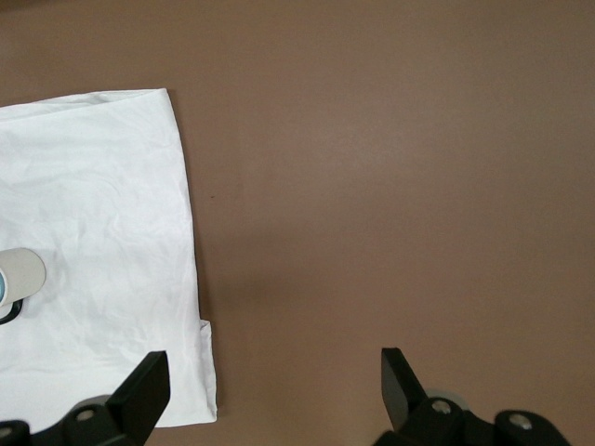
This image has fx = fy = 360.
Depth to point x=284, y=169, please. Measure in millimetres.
623 mm.
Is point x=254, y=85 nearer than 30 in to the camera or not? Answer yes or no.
Yes.
